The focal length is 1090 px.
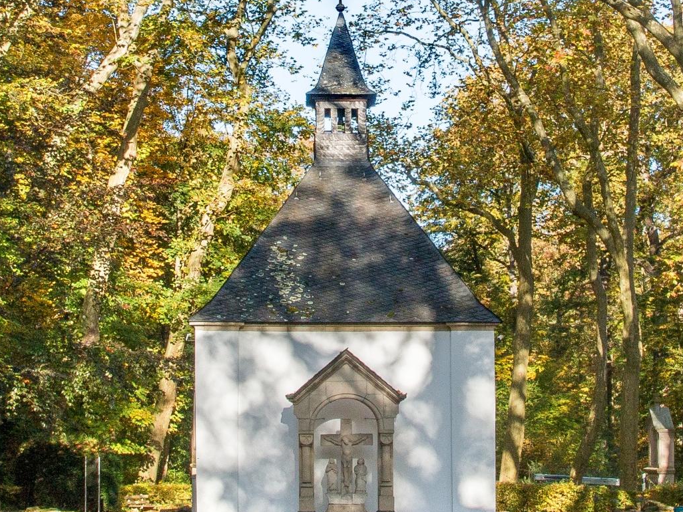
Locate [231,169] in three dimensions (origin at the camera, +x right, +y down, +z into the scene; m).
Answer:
(-3.00, -2.36, 29.96)

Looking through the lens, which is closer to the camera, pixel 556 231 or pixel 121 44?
pixel 121 44

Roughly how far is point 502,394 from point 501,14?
1862 cm

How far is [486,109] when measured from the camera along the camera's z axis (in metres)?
29.0

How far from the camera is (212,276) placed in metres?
32.3

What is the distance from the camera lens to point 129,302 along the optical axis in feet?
91.7

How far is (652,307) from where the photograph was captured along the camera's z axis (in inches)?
1423

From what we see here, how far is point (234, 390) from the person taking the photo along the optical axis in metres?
20.5

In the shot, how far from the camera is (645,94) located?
100 ft

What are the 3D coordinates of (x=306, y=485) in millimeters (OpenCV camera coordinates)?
(-630, 4136, 19612)

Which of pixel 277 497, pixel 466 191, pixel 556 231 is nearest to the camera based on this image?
pixel 277 497

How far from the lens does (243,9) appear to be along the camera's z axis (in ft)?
101

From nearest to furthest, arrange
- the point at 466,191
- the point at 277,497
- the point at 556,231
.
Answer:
1. the point at 277,497
2. the point at 466,191
3. the point at 556,231

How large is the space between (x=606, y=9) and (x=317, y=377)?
9480 mm

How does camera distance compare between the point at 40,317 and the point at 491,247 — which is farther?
the point at 491,247

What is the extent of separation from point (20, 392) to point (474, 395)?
8.46 meters

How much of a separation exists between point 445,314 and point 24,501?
1480 cm

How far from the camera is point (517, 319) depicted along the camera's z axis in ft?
98.4

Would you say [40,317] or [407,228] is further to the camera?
[40,317]

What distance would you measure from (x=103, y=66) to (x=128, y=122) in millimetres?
2244

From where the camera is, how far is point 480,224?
36839mm

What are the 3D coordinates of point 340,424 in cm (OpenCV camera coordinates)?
(-2, 313, 2016)

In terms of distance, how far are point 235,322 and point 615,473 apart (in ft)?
96.7
